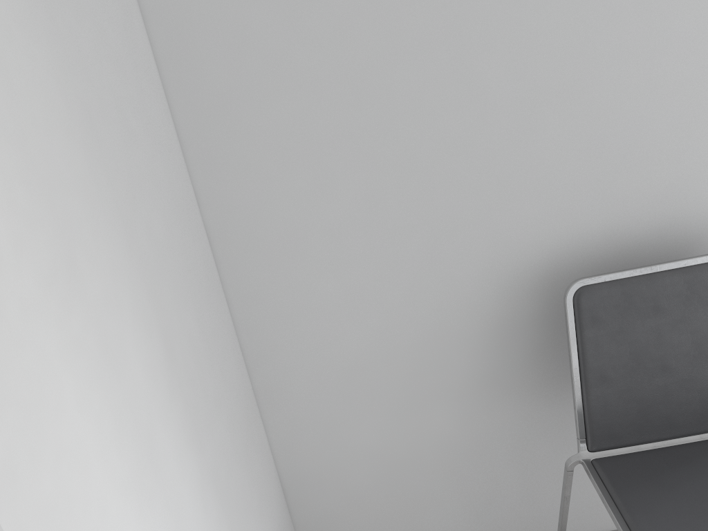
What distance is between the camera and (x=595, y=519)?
161cm

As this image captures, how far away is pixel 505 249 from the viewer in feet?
4.33

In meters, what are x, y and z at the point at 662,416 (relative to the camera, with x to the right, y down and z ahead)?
(0.64, 0.32, 1.26)

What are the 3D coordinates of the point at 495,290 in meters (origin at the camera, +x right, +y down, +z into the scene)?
(0.31, 0.06, 1.35)

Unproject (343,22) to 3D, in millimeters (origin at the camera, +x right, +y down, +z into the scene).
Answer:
(-19, -449, 1144)

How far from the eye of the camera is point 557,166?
126 cm

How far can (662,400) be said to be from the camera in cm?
126

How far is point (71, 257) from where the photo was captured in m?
0.70

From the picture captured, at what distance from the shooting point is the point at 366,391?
1.44 metres

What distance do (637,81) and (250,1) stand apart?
76cm

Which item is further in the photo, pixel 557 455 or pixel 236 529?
pixel 557 455

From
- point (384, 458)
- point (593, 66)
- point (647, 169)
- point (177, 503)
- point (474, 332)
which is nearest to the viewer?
point (177, 503)

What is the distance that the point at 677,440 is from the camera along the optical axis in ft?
4.16

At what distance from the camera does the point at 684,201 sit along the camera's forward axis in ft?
4.25

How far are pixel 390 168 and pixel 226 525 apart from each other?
733 mm

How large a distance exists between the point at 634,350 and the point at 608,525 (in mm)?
641

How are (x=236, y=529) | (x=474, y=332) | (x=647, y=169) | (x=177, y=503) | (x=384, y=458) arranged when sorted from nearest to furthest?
(x=177, y=503), (x=236, y=529), (x=647, y=169), (x=474, y=332), (x=384, y=458)

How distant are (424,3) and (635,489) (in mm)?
995

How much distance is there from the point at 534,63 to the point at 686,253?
55 cm

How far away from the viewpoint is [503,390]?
4.76 ft

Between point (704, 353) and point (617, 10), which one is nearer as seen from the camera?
point (617, 10)

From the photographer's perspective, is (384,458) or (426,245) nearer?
(426,245)

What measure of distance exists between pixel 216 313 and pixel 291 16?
1.94 ft
